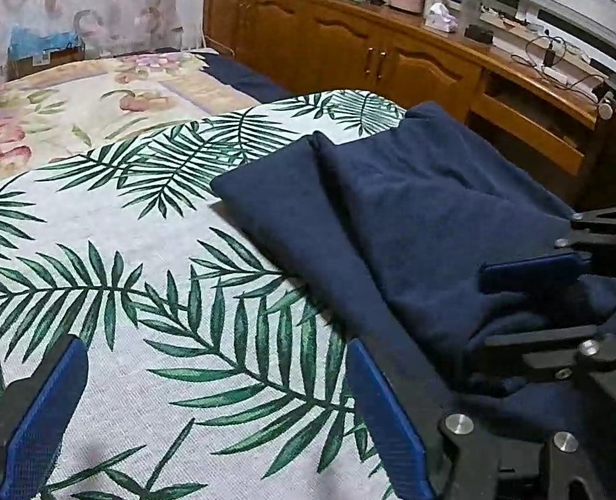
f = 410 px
how far behind point x=227, y=245, depth-wise, is point x=55, y=151 (centimetres)? Roughly is fine. 47
how far behind point x=373, y=366, depth-wise, is point x=235, y=428 (centimetres)? Roughly is fine. 4
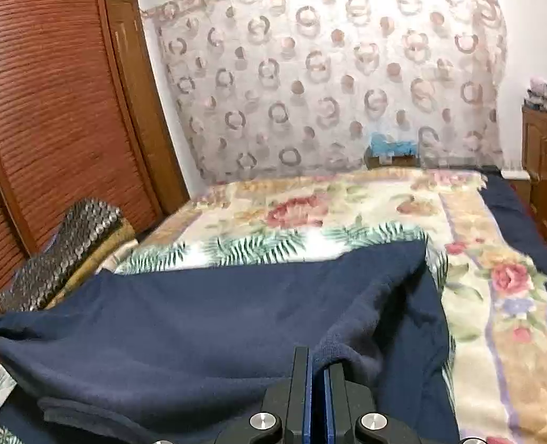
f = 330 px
how far behind point x=52, y=173, depth-wise, is point x=233, y=153 (centimetres)? Roughly is fine. 132
how far behind point x=177, y=365, depth-wise, is point x=277, y=12 (centimetres)? Roughly is fine. 149
